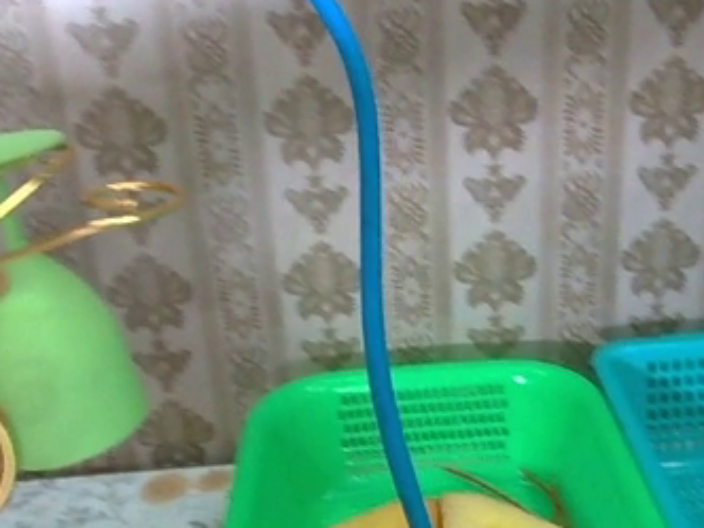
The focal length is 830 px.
[request] Which sits closer to the camera, the surface at <147, 509> or the surface at <104, 435>, in this frame? Tell me briefly.
[reply] Going with the surface at <104, 435>.
[request] Estimate how far from the lens the surface at <221, 516> is. Use millimeters. Tell me briefly.
[reply] Roughly 672 millimeters from the viewpoint.
[request] The surface at <679, 1> — depth (millimeters)? Tell me briefly.
[reply] The depth is 593 millimeters.
[request] The surface at <217, 132> is how far from the camera (millimeters)? Tell me briefly.
[reply] Looks like 634 millimeters.
